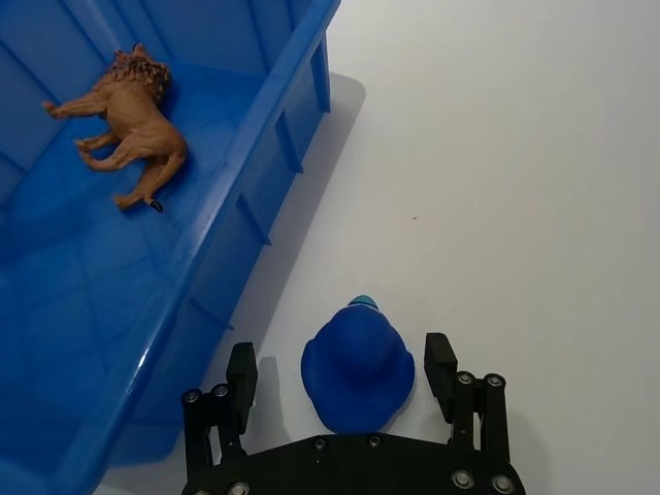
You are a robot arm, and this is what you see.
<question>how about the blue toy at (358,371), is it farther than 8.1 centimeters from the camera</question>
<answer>Yes.</answer>
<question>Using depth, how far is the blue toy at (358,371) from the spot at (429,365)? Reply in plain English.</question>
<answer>Approximately 3.5 centimeters.</answer>
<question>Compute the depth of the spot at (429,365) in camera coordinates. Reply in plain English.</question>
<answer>Depth: 16.8 centimeters.</answer>
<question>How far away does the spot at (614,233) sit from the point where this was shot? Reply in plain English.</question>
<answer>Estimated at 20.6 centimeters.</answer>
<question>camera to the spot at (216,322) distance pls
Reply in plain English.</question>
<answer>The spot at (216,322) sits about 18.2 centimeters away.</answer>
